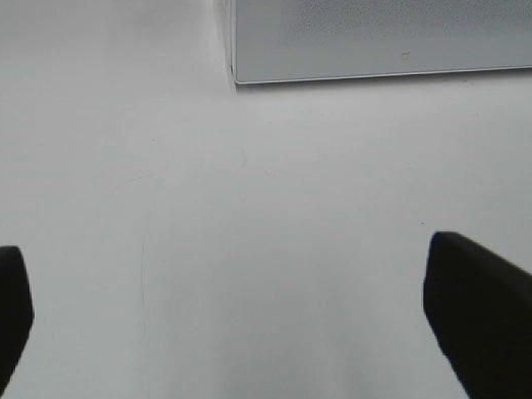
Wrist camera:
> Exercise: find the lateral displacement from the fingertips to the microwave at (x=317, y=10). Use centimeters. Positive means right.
8.8
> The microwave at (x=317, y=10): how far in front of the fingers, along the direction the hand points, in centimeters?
38.3
